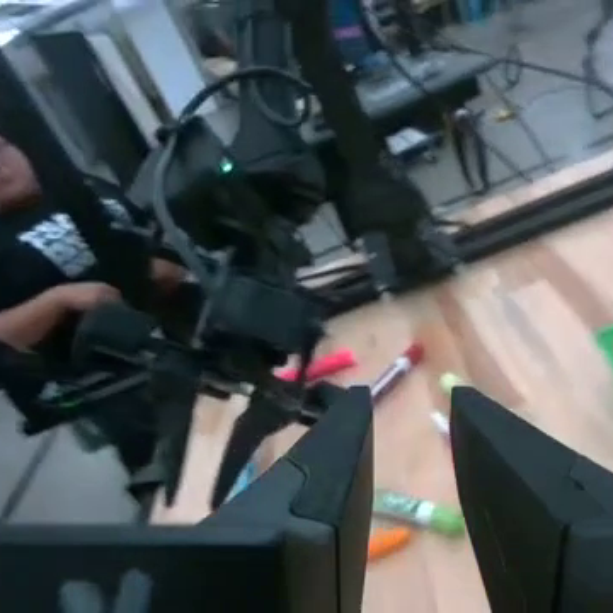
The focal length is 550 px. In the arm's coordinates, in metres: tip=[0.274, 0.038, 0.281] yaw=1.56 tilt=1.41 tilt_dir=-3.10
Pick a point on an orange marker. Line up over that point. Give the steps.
Orange marker: pixel (387, 542)
Spot straight below the gripper: below the image
Offset right in the image ≈ -0.089 m
Offset up in the image ≈ 0.202 m
Image right, in the arm's axes = (cos(yaw), sin(yaw)) = (cos(1.56), sin(1.56)) = (0.011, 1.000)
Image up, in the arm's axes = (-sin(yaw), cos(yaw)) = (-1.000, 0.011)
Move = offset right × image right + offset up × image up = -0.089 × (0.011, 1.000) + 0.202 × (-1.000, 0.011) = (-0.203, -0.087) m
Target = tip + move = (0.274, 0.038) + (-0.203, -0.087) = (0.071, -0.049) m
Distance to move = √((-0.203)² + (-0.087)²) = 0.221 m
Lined up before the move (within 0.02 m)? 0.221 ≥ 0.02, so no
